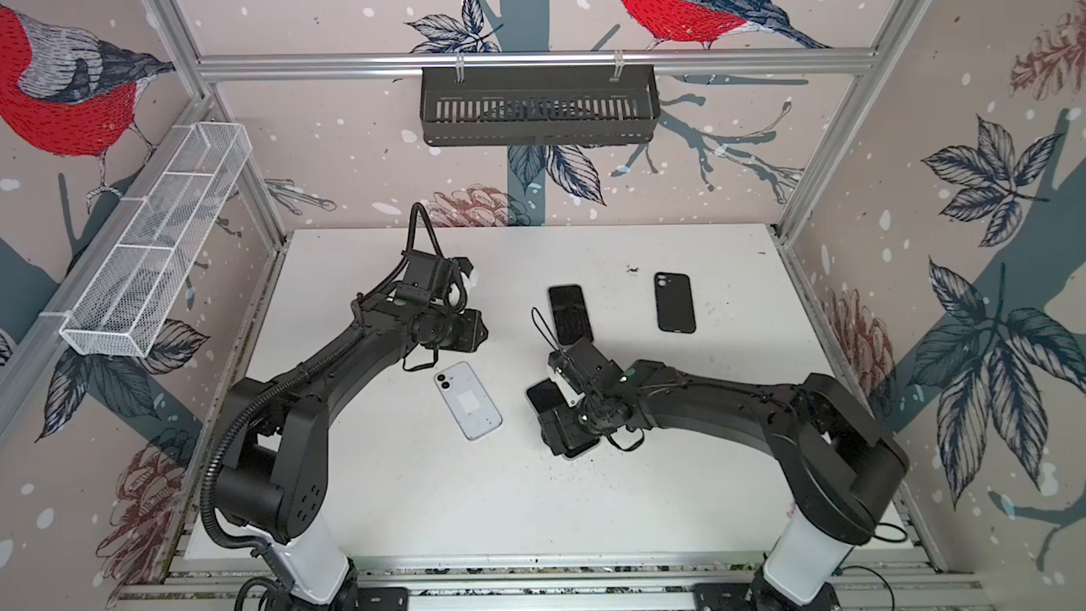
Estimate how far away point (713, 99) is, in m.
1.02
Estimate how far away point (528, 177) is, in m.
1.18
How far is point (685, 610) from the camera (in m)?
0.76
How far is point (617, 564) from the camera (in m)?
0.81
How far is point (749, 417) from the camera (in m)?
0.52
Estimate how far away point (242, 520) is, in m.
0.48
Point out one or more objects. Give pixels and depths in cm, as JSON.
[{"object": "pink phone case", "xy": [572, 324], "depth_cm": 107.8}, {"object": "horizontal aluminium rail", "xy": [544, 61], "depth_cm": 96.2}]
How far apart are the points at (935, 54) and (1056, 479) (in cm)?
61.9
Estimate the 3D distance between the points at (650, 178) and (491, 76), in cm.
43.5
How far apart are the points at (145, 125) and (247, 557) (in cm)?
69.3
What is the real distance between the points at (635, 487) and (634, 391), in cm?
30.2
